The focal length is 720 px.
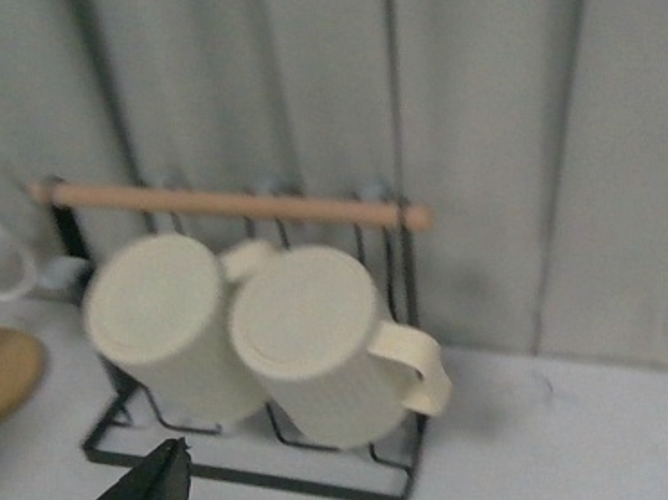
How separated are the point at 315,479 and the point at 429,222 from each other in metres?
0.191

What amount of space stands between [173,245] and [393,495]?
0.206 metres

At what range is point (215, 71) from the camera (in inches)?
17.08

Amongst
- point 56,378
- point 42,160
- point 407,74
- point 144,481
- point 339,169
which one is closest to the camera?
point 144,481

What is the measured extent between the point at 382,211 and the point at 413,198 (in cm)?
5.9

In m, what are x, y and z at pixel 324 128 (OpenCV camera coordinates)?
(-0.005, -0.072, 0.431)

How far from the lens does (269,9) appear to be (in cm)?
39.1

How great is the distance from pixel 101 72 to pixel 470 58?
0.248 meters

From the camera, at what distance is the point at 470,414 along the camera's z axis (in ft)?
1.633

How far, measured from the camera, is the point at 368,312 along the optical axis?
0.346 meters

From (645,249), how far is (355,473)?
0.232 m

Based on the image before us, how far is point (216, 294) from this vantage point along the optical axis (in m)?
0.368

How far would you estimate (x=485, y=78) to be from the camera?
0.380 metres

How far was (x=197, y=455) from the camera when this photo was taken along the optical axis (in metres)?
0.489

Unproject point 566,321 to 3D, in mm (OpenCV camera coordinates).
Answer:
(164, 50, 492)

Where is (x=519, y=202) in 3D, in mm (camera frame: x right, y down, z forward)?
(112, -29, 428)

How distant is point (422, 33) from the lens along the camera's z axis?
37.0cm

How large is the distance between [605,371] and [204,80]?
34.7 cm

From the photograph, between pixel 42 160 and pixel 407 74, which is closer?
pixel 407 74

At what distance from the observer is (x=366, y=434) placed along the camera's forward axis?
15.89 inches

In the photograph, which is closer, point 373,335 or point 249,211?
point 373,335

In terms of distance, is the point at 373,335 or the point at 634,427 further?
the point at 634,427

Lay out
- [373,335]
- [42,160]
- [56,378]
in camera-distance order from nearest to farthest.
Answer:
[373,335] < [42,160] < [56,378]
